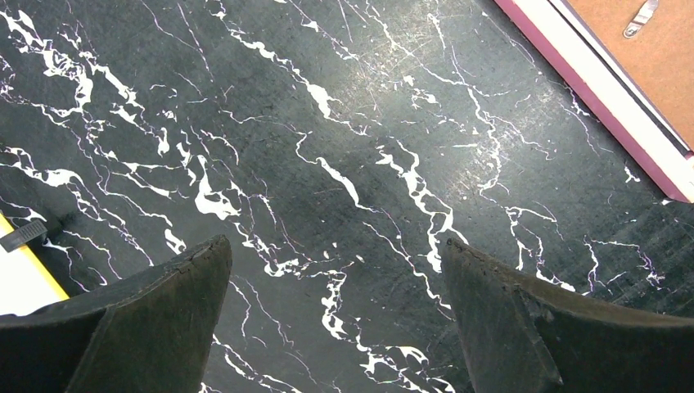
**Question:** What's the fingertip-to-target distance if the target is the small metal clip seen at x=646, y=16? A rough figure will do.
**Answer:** About 276 mm.

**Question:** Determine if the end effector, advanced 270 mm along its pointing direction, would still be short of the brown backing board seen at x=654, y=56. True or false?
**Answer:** false

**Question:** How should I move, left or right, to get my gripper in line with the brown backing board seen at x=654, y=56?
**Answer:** It's right for the brown backing board seen at x=654, y=56.

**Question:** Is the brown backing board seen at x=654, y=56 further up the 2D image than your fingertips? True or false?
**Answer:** True.

